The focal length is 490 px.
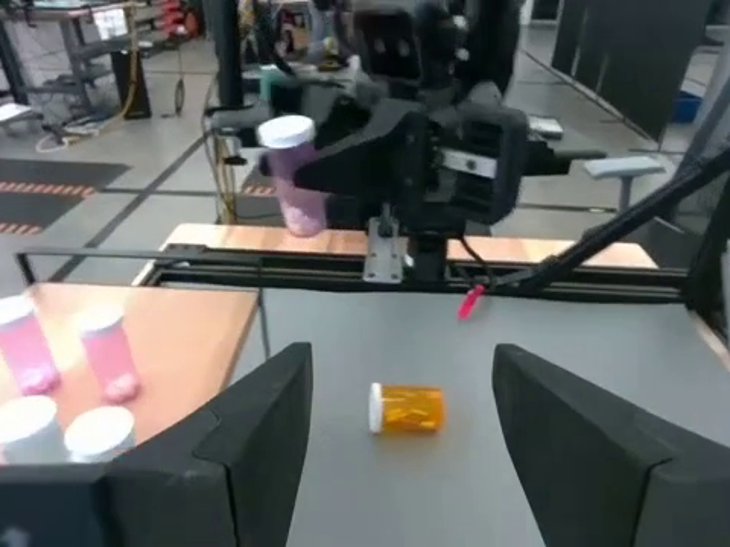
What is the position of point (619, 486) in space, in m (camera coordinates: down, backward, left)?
(0.027, -0.063, -0.033)

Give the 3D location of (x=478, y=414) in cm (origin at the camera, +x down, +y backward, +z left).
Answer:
(14.1, -49.5, -11.4)

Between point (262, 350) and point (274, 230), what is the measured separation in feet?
0.947

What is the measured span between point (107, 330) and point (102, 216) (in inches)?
105.19

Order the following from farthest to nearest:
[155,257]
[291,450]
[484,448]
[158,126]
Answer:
[158,126] → [155,257] → [484,448] → [291,450]

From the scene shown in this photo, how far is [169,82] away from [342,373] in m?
4.977

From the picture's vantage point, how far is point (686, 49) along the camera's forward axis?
3.250m

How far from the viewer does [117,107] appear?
13.422ft

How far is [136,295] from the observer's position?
0.405 m

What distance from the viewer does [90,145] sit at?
3499 mm

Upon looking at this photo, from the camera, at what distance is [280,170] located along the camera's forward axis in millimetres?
246

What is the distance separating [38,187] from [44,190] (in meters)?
0.074

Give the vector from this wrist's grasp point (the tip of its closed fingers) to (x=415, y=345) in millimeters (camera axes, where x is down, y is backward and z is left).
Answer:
(65, -468, -50)

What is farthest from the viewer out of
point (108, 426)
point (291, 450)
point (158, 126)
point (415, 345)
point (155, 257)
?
point (158, 126)

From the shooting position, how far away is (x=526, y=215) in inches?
105.75

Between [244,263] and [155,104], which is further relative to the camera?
[155,104]

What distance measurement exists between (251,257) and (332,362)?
0.239 meters

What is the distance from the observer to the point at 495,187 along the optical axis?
0.844ft

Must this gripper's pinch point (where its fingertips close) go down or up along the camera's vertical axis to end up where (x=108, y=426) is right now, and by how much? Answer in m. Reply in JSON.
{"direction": "down", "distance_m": 0.049}

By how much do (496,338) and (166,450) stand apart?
1.858 ft

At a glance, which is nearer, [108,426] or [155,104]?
[108,426]

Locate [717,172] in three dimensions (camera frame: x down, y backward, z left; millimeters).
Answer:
(-115, -561, -401)

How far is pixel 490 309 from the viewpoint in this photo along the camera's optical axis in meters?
0.639

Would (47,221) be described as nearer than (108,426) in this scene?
No

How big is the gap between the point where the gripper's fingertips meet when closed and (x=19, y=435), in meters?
0.203

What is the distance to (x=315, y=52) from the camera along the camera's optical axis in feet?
4.012

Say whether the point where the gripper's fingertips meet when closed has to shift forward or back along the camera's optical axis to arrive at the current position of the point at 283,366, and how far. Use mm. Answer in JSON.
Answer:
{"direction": "back", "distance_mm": 19}
